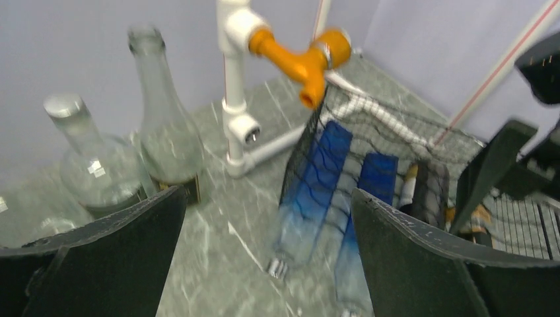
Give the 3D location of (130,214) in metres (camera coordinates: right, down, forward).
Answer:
(-0.054, 0.019, 0.102)

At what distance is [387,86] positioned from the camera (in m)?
0.773

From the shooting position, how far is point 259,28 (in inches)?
10.92

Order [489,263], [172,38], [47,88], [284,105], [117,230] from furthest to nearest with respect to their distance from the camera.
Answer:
1. [284,105]
2. [172,38]
3. [47,88]
4. [117,230]
5. [489,263]

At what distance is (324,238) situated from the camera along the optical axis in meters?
0.483

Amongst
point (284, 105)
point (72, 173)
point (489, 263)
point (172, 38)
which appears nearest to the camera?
point (489, 263)

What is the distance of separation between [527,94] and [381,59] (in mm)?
373

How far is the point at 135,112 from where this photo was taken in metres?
0.547

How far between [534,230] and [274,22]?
591 millimetres

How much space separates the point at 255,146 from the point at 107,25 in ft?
1.039

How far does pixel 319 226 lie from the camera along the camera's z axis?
424 millimetres

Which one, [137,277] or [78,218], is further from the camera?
[78,218]

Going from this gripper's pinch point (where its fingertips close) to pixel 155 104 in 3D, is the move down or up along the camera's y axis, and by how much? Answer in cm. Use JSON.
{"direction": "up", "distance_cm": 7.9}

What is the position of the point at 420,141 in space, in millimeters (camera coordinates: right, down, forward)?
(306, -40, 616)

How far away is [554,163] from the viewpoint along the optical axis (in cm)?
25.6

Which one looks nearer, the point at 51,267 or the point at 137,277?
the point at 51,267

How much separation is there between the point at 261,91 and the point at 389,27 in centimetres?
42.1

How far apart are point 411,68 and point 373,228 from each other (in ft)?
2.663

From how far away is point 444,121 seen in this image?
71.5 centimetres

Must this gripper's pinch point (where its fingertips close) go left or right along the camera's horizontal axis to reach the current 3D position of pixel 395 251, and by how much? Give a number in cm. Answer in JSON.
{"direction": "right", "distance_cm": 4.4}

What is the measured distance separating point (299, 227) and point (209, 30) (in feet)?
1.296

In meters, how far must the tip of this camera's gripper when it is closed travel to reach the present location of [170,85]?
0.222

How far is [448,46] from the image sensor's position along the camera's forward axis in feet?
2.283

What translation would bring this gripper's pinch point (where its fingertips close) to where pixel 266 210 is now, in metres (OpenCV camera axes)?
(-0.016, 0.070, 0.352)

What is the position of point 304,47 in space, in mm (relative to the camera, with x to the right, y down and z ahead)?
(63, -286, 725)

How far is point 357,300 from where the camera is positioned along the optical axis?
35.3 cm

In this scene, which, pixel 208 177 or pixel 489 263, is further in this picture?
pixel 208 177
